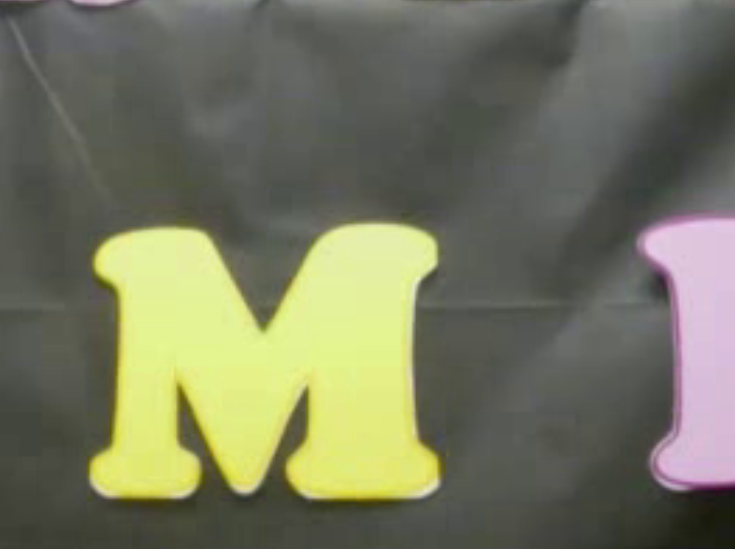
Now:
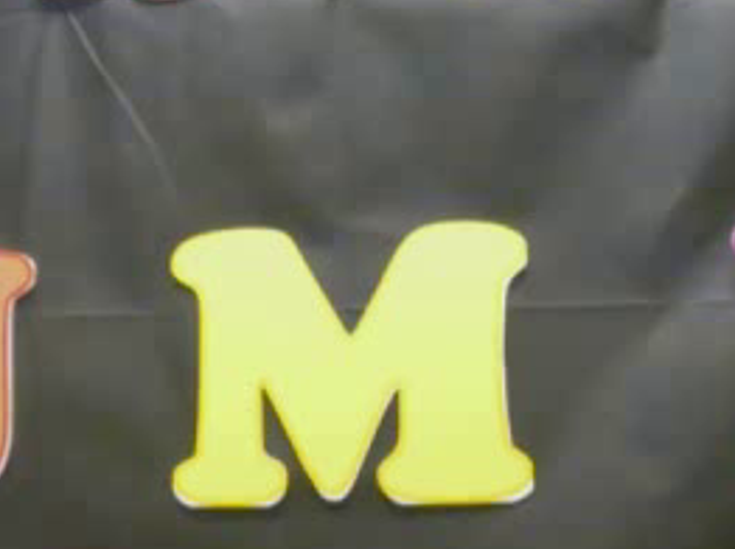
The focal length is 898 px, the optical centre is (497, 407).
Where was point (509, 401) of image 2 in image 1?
[416, 400]
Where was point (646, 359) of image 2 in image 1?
[553, 361]
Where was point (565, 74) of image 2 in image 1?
[482, 81]
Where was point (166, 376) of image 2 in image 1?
[88, 370]
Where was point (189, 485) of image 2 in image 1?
[106, 476]
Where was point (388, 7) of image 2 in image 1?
[312, 15]
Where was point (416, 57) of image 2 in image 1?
[337, 64]
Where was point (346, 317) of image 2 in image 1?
[260, 316]
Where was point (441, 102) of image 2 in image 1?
[360, 107]
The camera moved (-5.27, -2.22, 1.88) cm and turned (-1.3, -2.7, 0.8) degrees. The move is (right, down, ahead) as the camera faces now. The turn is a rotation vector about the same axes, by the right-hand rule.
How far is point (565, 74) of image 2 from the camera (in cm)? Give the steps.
In image 1: (482, 81)
Lens distortion: too large to triangulate
Depth ≈ 87.4 cm
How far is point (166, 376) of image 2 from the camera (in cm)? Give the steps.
In image 1: (88, 370)
Lens distortion: too large to triangulate
Depth ≈ 84.8 cm
